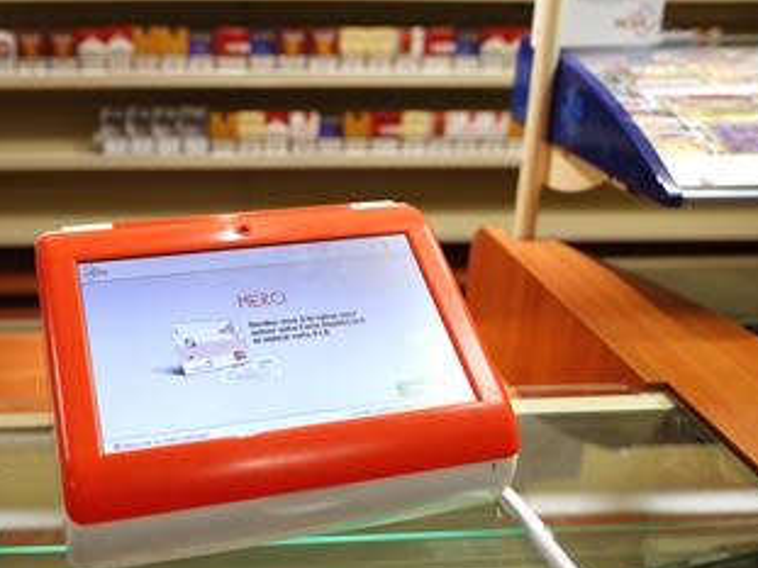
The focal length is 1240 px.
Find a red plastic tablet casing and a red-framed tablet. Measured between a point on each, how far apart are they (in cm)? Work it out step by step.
Red plastic tablet casing: pixel (271, 447), depth ≈ 72.8 cm
Red-framed tablet: pixel (262, 379), depth ≈ 75.7 cm
Gap across the image ≈ 3.9 cm
Depth gap = 75.7 - 72.8 = 2.9 cm
Total distance = √(gap across the image² + depth gap²) = √(3.9² + 2.9²) = 4.9 cm
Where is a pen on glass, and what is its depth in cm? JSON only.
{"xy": [554, 554], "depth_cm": 75.2}
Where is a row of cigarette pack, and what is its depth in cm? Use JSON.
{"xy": [237, 49], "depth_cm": 223.4}
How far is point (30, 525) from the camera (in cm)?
77.5
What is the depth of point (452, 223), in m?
2.482
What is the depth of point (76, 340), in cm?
74.7
